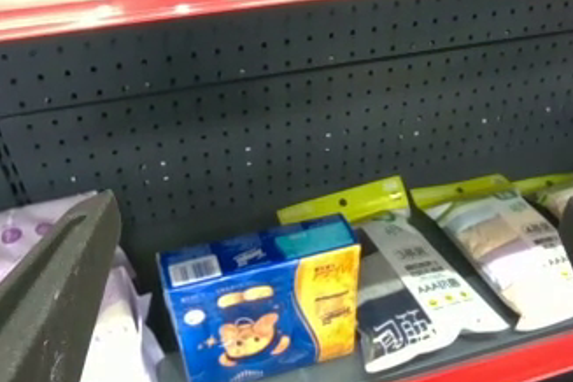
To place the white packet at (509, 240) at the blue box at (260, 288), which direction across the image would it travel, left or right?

left

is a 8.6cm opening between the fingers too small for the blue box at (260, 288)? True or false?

true

